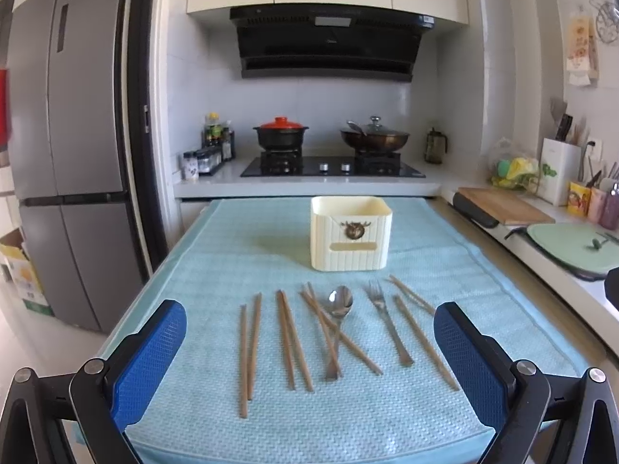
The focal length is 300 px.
[request] Tell me how wide the red-lidded pot is. [m]
[reply] About 0.202 metres.
[request] Tell me how wide the cream utensil holder near <349, 227> is. [m]
[reply] About 0.160 metres.
[request] Quick check: how far is the metal spoon near <341, 298> from the metal fork near <376, 292>? [m]
[reply] About 0.084 metres.
